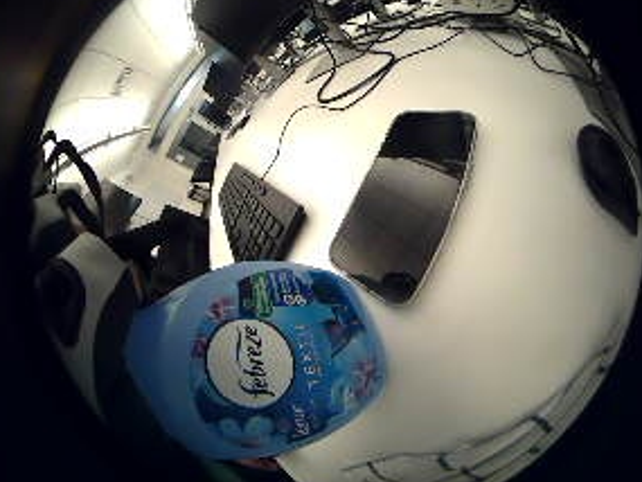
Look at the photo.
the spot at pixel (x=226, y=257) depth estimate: 29.2 cm.
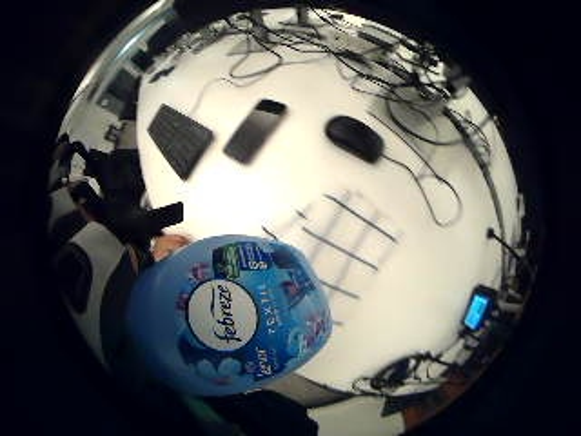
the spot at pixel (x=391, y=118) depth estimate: 21.3 cm.
